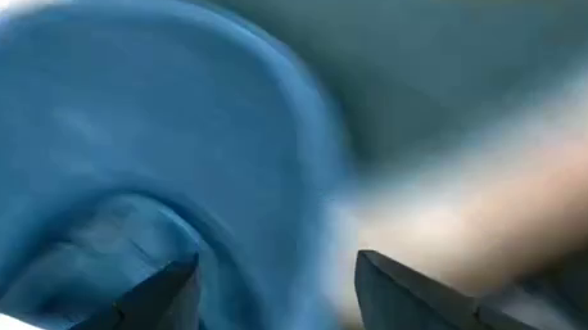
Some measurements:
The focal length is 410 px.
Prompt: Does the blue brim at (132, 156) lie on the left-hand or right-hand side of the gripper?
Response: Left.

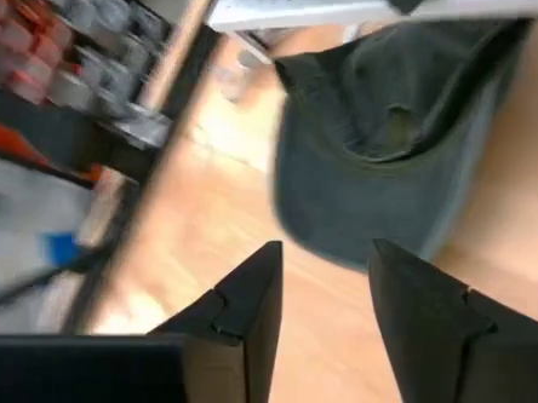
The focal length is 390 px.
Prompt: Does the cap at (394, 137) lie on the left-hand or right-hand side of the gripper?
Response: Right.

